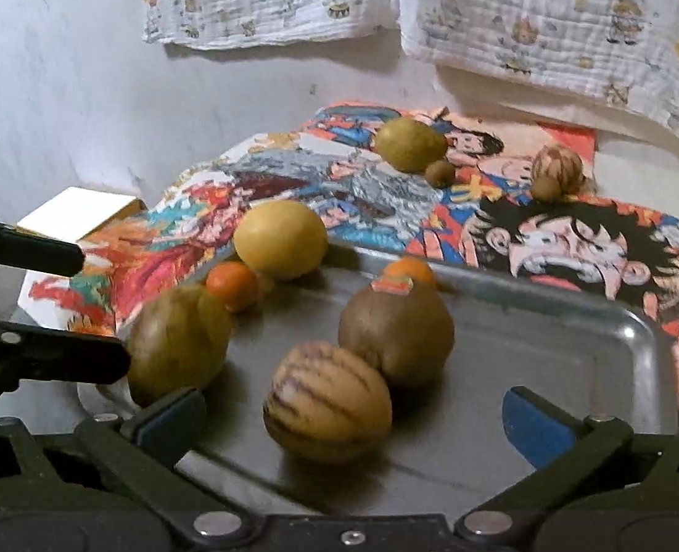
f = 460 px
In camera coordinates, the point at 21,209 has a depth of 158.3 cm.
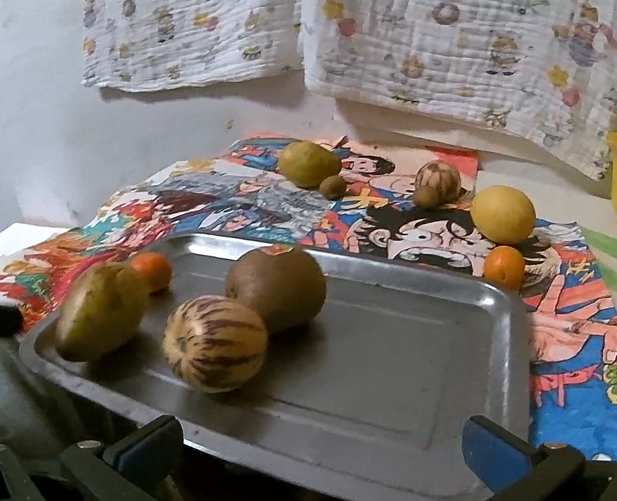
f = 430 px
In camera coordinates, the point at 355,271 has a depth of 32.7 cm.
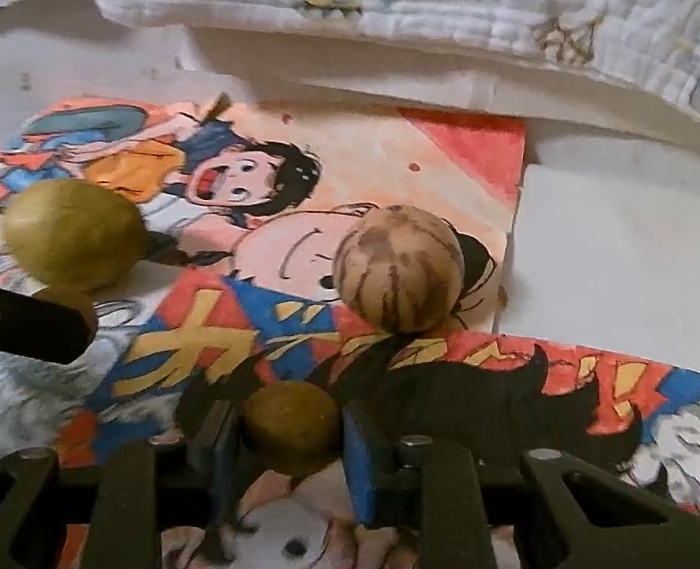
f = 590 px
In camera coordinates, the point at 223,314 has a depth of 24.6 cm.
